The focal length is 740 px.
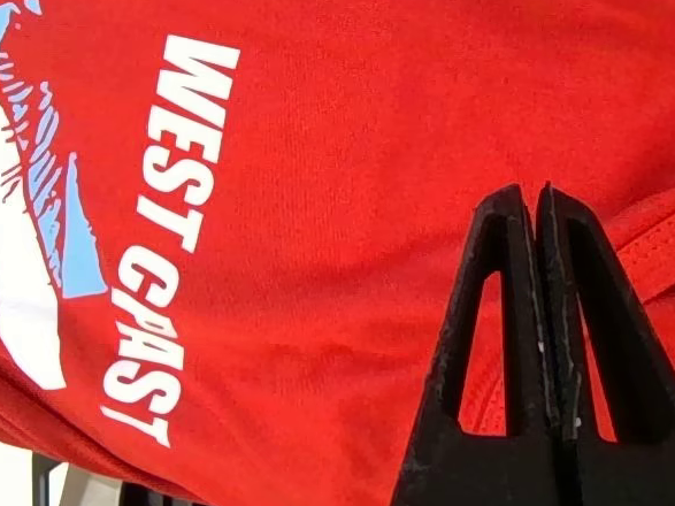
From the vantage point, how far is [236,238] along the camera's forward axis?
0.223 m

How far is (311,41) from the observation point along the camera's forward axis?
7.84 inches

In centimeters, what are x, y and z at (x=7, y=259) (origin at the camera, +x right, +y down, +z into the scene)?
(-10.9, 0.2, 27.2)

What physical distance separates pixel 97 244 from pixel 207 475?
0.083 m

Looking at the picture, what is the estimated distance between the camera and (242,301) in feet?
0.740

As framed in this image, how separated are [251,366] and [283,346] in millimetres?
15

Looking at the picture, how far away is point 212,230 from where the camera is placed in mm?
226

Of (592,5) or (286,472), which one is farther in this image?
(286,472)

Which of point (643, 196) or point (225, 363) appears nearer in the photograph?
point (643, 196)

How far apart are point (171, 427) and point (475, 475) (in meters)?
0.191

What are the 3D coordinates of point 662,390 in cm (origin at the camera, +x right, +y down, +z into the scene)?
(3.8, 1.6, 8.2)

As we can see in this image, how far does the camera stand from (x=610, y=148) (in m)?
0.167

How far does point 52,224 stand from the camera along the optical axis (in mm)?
257

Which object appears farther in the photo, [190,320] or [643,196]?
[190,320]

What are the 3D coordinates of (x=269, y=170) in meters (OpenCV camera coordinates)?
(-0.018, -0.023, 0.213)

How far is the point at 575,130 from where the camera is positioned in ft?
0.558

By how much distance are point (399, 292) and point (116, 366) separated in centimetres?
11.0

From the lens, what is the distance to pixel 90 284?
0.838ft

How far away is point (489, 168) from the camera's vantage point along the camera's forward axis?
18.2 cm

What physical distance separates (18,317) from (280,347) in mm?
105
